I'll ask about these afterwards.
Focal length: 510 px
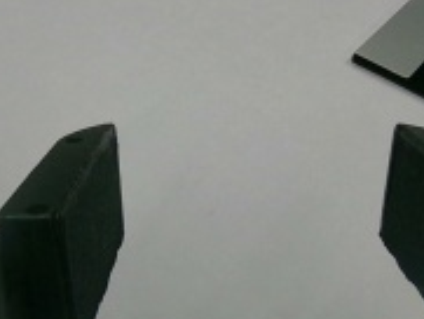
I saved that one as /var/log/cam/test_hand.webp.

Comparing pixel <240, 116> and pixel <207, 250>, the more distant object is pixel <240, 116>.
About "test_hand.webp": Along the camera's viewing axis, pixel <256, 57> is 25.2 centimeters out.
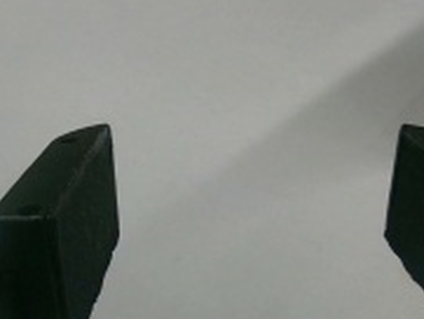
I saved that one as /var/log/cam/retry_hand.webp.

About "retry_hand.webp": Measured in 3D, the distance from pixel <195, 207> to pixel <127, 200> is 2.7 centimeters.
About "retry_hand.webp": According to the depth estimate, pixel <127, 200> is 20.5 centimeters from the camera.
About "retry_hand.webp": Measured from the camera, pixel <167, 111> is 24.2 centimeters away.
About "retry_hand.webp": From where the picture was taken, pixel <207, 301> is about 17.9 centimeters away.
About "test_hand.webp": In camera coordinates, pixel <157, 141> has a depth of 21.8 centimeters.
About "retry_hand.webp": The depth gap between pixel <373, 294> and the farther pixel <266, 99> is 6.9 centimeters.
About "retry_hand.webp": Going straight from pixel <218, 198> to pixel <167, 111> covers 5.6 centimeters.
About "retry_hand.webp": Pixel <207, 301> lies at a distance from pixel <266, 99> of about 11.5 centimeters.
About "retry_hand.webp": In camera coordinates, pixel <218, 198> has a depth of 21.0 centimeters.
